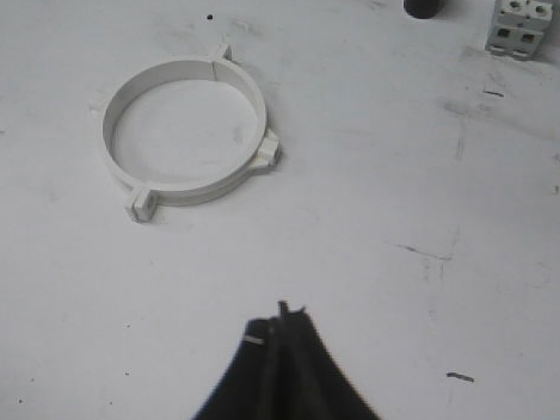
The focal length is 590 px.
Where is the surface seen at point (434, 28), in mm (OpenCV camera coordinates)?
(124, -147, 476)

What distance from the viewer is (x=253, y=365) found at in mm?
92

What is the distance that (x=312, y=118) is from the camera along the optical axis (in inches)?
17.24

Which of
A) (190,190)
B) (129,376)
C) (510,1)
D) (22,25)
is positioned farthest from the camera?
(22,25)

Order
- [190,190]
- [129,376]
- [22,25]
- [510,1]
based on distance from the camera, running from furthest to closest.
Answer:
[22,25] → [510,1] → [190,190] → [129,376]

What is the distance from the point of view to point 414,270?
38.0 cm

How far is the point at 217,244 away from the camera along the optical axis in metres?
0.391

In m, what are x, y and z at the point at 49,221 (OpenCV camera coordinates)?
(-0.157, 0.008, 0.400)

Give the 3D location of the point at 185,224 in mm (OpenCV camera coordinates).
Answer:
(-64, 10, 398)

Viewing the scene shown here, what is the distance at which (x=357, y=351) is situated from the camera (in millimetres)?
356

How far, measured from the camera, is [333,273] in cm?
37.9

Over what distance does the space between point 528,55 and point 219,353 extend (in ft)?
1.050

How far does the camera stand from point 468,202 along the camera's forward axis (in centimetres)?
40.2

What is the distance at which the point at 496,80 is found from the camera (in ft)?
1.474

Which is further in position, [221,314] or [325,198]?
[325,198]

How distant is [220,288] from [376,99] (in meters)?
0.187

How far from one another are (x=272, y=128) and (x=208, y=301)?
140 millimetres

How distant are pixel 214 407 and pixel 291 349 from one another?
0.020 metres

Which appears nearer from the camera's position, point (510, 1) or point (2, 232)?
point (2, 232)

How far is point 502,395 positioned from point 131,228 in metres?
0.251

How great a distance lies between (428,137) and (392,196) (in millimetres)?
57

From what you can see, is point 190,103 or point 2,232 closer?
point 2,232

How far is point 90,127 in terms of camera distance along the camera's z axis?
43.7 centimetres
